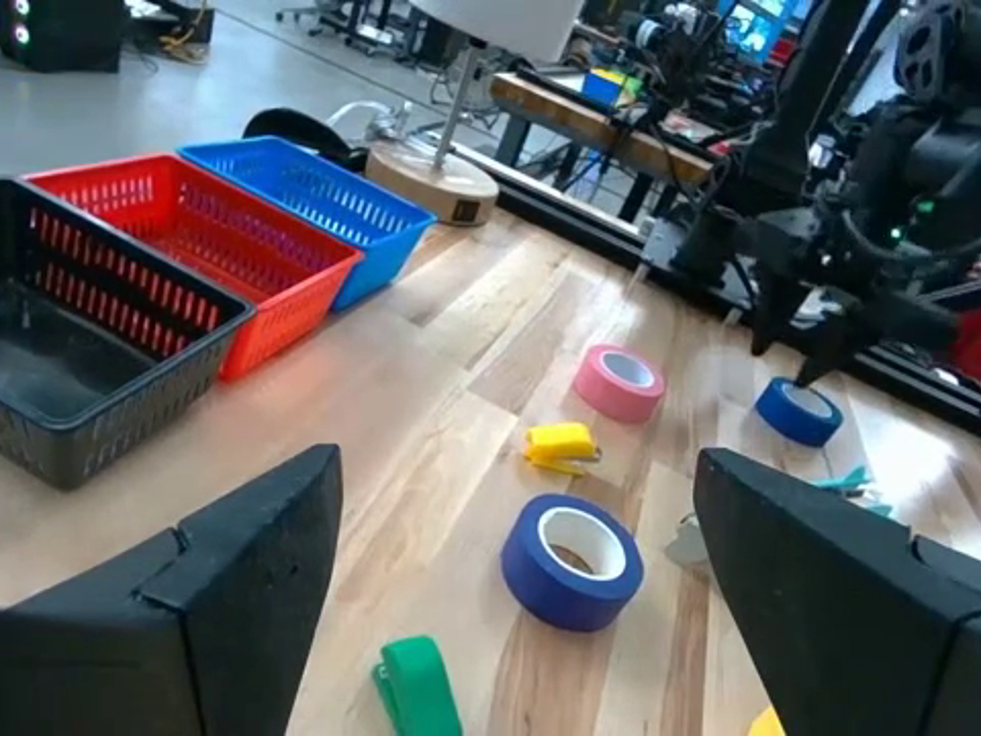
finger alignment to the blue tape roll @ [577, 600] ... 3.9 cm to the right / 13.3 cm down.
the pink tape roll @ [618, 385] left-right relation to gripper ... Right.
gripper advance to level with the blue tape roll @ [577, 600] ... 13.8 cm.
end effector lateral offset to the basket @ [52, 336] ... 22.1 cm to the left.
the pink tape roll @ [618, 385] depth ... 45.4 cm.
